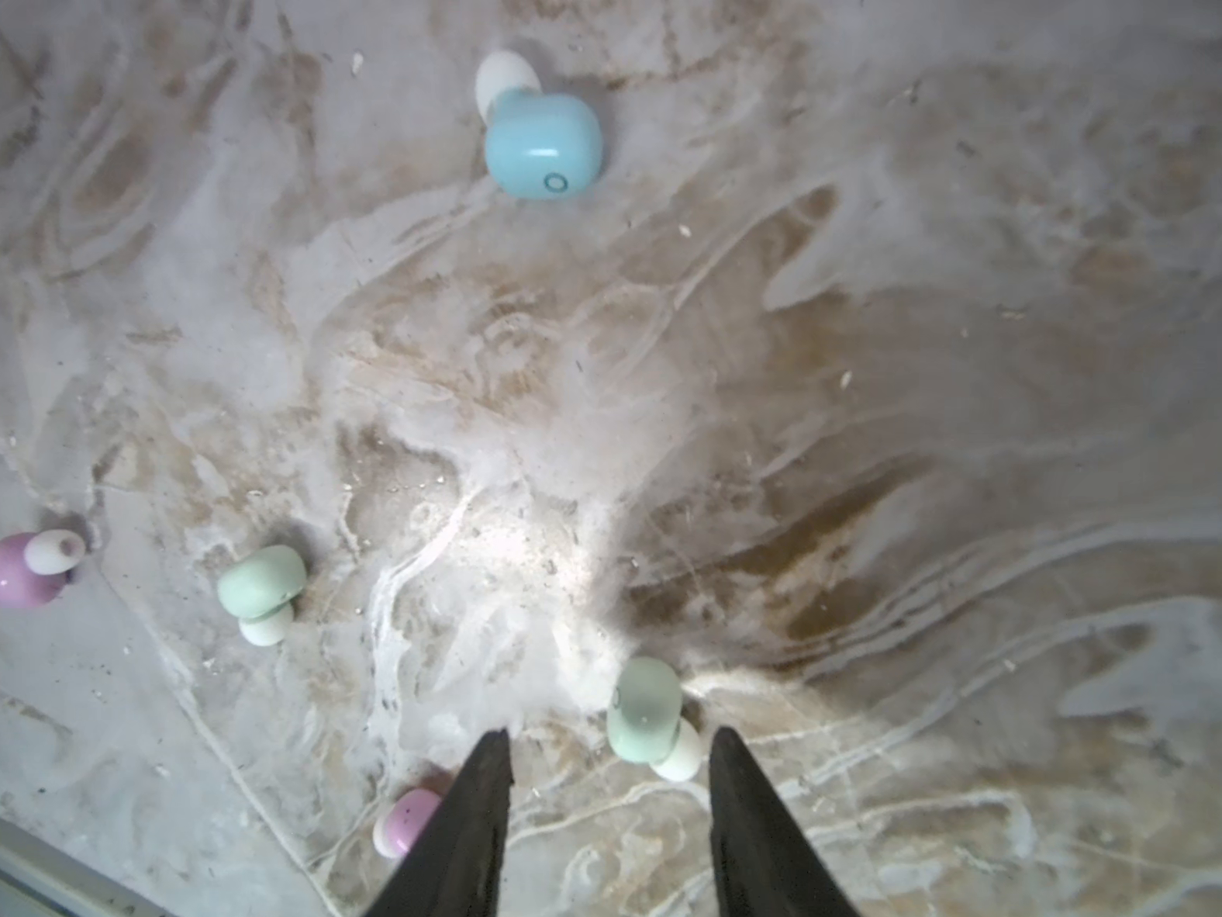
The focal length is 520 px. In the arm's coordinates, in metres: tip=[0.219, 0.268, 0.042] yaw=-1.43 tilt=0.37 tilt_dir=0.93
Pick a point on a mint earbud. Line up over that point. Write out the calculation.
Mint earbud: at (646, 710)
Spot straight below the gripper: (643, 678)
Gap right in the image ≈ 0.001 m
Gap up in the image ≈ -0.005 m
Image right, in the arm's axes = (cos(yaw), sin(yaw)) = (cos(-1.43), sin(-1.43)) = (0.140, -0.990)
Image up, in the arm's axes = (-sin(yaw), cos(yaw)) = (0.990, 0.140)
Move = gap right × image right + gap up × image up = 0.001 × (0.140, -0.990) + (-0.005) × (0.990, 0.140) = (-0.005, -0.002) m
New position = tip + move = (0.219, 0.268) + (-0.005, -0.002) = (0.214, 0.266) m
Distance to move = √((-0.005)² + (-0.002)²) = 0.005 m
Lined up before the move (within 0.02 m)? 0.005 < 0.02, so yes
